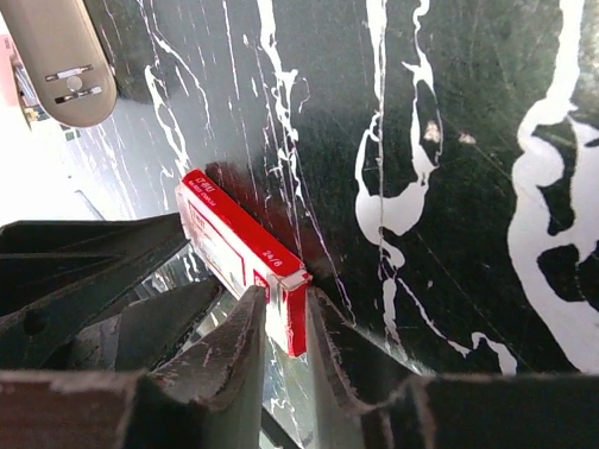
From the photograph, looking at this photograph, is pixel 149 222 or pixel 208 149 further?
pixel 149 222

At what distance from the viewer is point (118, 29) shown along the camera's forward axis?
0.201 m

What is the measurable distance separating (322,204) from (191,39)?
0.069 meters

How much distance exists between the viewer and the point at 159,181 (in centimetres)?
25.5

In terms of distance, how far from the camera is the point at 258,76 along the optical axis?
0.122 m

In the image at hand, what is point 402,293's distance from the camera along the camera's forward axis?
11.0cm

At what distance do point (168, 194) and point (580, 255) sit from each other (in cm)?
21.6

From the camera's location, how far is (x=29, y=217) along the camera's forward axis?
2.348ft

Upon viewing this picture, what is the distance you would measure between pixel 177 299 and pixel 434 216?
0.160 m

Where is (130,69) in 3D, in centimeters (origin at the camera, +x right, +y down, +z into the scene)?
(-7.7, -7.0, 21.2)

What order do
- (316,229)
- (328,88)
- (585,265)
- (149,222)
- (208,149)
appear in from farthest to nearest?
(149,222)
(208,149)
(316,229)
(328,88)
(585,265)

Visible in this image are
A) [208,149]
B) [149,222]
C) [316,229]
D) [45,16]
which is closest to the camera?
[316,229]

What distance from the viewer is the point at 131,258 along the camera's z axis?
0.584ft

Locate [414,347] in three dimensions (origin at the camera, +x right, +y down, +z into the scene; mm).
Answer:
(29, 31, 116)

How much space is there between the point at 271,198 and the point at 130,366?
103 millimetres

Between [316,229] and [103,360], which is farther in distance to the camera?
[103,360]

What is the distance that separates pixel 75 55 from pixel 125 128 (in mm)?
47

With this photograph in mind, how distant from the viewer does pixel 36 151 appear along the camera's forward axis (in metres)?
0.688

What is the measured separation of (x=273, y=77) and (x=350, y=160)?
0.100 ft

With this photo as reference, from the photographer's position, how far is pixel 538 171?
2.70 inches

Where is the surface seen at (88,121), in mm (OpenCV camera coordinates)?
(-108, -53, 237)

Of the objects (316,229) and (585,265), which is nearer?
(585,265)

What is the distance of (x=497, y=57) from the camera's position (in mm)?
67
